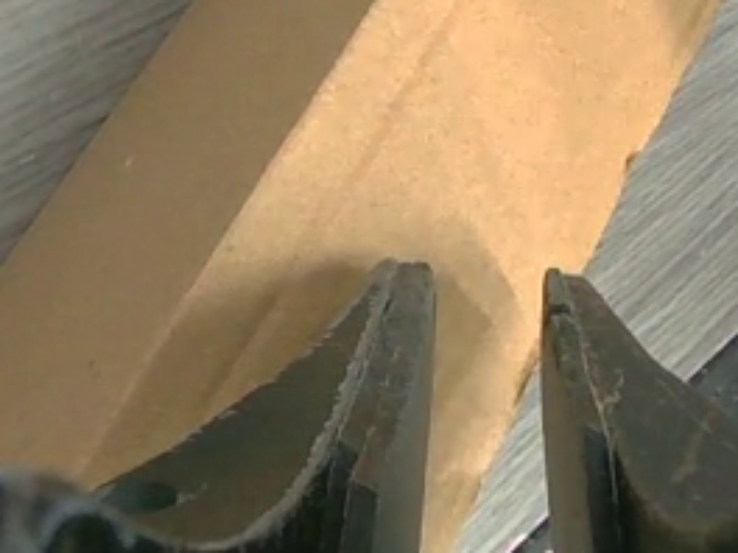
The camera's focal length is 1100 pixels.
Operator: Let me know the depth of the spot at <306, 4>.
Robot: Estimated at 17.6 cm.
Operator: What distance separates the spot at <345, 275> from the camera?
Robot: It's about 15.0 cm away.
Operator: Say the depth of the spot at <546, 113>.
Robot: 16.1 cm, roughly.
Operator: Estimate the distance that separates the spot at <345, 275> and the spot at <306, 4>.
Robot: Just about 5.1 cm.
